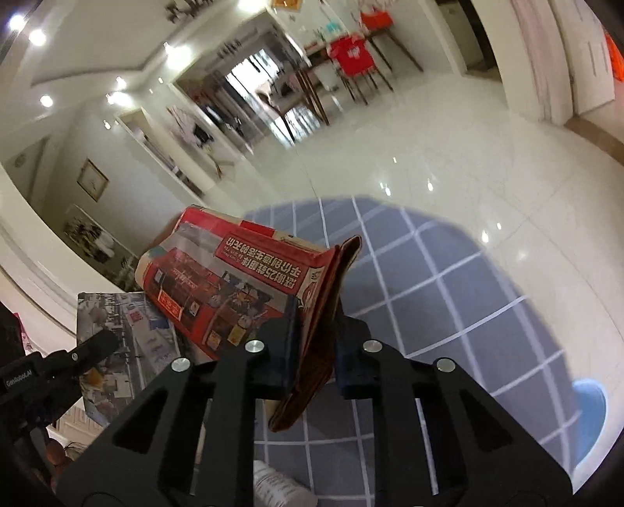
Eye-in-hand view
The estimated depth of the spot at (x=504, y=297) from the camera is 0.10 metres.
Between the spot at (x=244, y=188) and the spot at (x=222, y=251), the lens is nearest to the spot at (x=222, y=251).
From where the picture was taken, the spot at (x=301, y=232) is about 0.24 metres away.
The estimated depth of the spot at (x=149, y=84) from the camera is 2.63 metres.
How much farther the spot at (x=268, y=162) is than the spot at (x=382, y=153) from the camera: 1.21 metres.
